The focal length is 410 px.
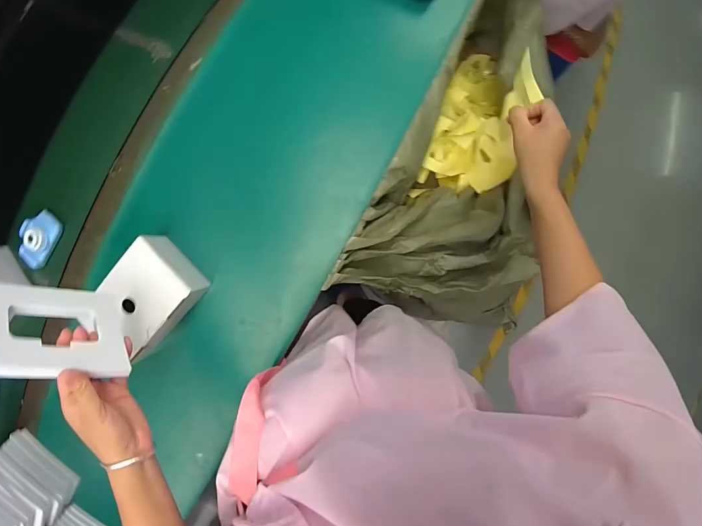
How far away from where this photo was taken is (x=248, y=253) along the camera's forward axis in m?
0.508

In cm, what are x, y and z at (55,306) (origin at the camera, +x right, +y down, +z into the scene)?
(-27.2, 4.4, 30.1)

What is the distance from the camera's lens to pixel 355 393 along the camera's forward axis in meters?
0.358

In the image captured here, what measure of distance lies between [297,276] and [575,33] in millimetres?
951

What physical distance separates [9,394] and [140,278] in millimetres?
427

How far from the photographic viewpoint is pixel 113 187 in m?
0.502

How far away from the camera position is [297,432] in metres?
0.333

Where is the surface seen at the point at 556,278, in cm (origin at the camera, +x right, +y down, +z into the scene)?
(22.2, 1.8, 39.5)

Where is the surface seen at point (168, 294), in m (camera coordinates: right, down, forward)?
(-0.204, 0.037, 0.421)

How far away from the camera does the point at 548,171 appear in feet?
1.324

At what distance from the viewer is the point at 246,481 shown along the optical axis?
323 mm

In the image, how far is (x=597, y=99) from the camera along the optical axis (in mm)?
1312

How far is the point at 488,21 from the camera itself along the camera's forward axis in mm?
776

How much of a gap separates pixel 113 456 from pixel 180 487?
31.3 cm

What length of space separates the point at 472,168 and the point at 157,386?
696 millimetres

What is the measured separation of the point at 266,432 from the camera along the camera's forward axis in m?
0.348

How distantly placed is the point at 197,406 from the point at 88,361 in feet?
0.886

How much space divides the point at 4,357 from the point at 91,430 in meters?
0.100
